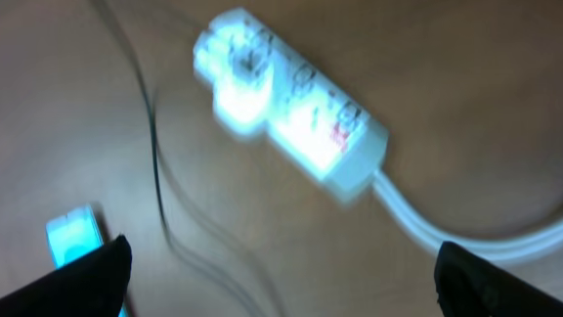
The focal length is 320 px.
Q1. Could you estimate how far the phone is from the camera, in centimeters? Answer in a sentence.
A1. Seen from the camera, the phone lies at a depth of 35.0 cm.

Q2. Exercise: find the lateral displacement from the fingertips to the phone. I need it in centimeters. Answer in a sentence.
A2. With respect to the gripper tips, the lateral displacement of the phone is 23.3 cm to the left.

